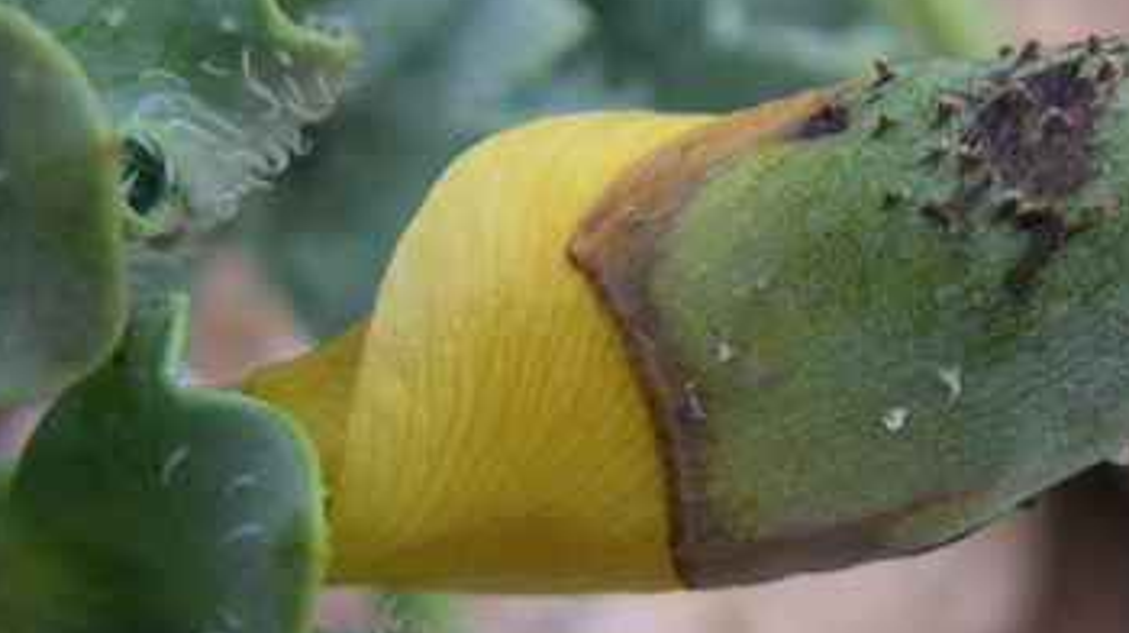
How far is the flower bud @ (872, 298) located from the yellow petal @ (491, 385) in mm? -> Approximately 10 mm.
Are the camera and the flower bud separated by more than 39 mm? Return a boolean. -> True
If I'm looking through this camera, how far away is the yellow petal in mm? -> Approximately 83 mm.
